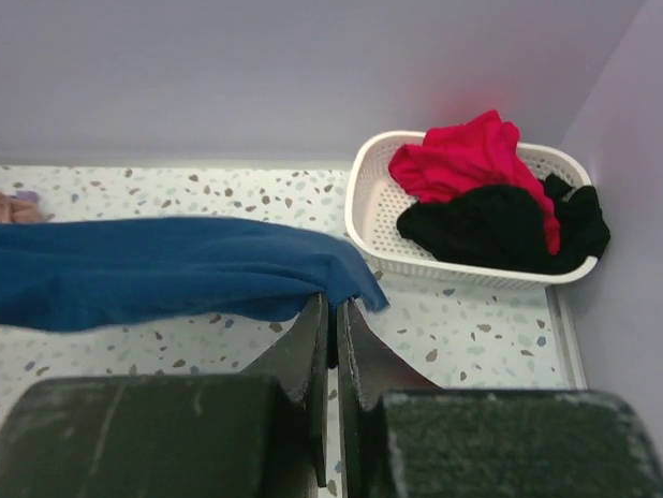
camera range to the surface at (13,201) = 715mm
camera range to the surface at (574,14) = 530mm
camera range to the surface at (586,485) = 29mm
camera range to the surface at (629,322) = 520mm
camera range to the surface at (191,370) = 599mm
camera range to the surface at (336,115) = 694mm
